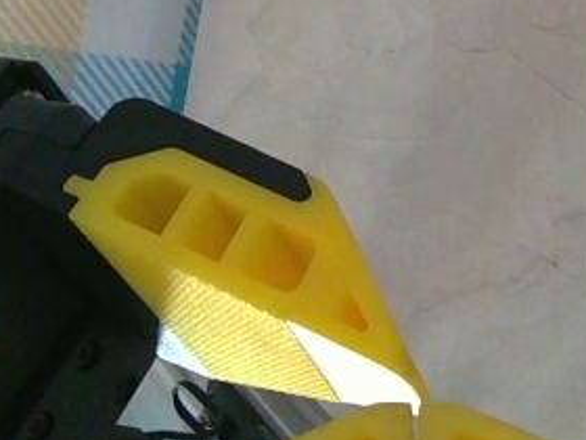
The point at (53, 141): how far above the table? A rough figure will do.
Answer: 232 mm
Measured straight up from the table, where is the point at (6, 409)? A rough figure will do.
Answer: 233 mm
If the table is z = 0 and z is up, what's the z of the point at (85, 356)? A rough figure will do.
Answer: 218 mm
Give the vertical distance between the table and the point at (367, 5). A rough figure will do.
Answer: 0 mm
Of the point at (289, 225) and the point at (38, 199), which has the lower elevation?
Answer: the point at (289, 225)
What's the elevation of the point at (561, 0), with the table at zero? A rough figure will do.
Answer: 0 mm
